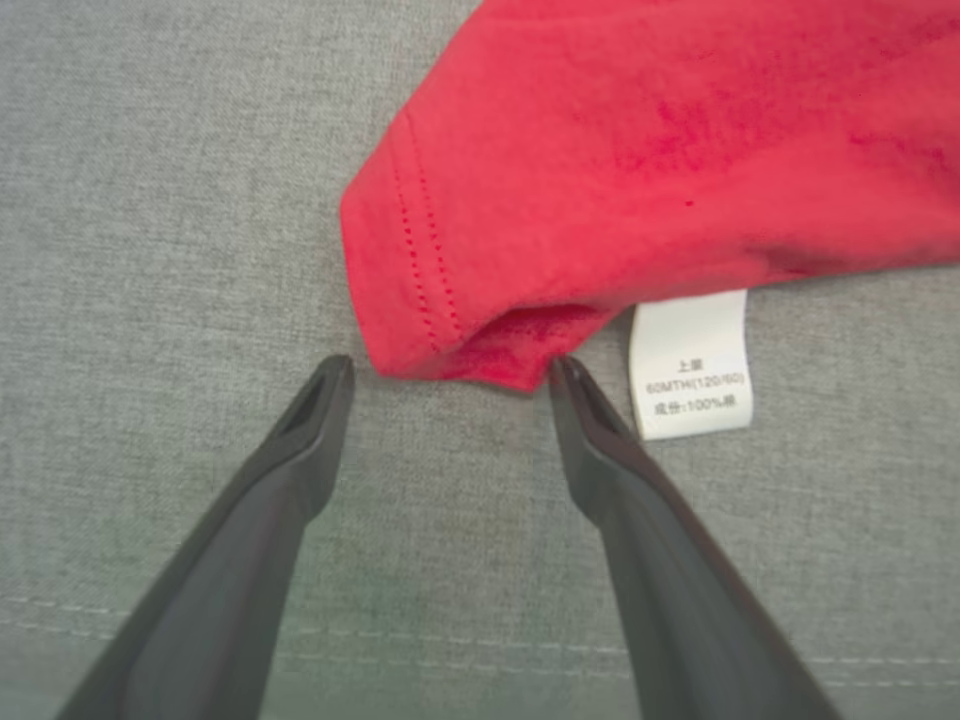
The width of the care label at (690, 365) is 0.027 m.
In this image, the depth of the care label at (690, 365) is roughly 0.106 m.
